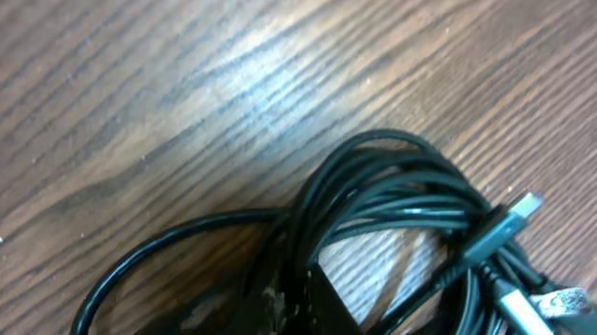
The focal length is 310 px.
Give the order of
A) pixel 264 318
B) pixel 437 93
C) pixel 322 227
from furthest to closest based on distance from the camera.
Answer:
1. pixel 437 93
2. pixel 322 227
3. pixel 264 318

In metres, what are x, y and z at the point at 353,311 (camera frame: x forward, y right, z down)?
(0.121, 0.022, 0.057)

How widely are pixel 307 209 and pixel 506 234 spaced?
0.230 ft

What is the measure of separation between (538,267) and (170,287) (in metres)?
0.153

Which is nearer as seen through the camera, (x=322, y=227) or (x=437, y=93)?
(x=322, y=227)

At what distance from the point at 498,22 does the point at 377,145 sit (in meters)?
0.077

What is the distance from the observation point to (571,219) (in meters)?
0.134

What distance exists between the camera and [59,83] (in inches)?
4.31

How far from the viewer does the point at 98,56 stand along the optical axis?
11.1 cm

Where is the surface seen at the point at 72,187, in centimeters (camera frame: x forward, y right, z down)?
(10.9, -8.1, 0.7)

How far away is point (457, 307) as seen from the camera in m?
0.121

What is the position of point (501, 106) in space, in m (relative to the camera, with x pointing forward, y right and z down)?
(0.130, 0.087, -0.026)

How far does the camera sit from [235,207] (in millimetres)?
116

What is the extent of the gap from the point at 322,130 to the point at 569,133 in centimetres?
11.1

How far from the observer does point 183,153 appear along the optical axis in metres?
0.114

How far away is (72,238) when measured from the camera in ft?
0.359

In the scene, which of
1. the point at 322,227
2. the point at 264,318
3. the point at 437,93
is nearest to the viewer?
the point at 264,318

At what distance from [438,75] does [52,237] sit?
0.161 m

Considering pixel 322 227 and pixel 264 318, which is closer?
pixel 264 318

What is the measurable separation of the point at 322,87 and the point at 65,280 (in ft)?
0.388

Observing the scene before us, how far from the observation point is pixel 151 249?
0.366 feet

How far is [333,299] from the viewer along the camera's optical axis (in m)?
0.068
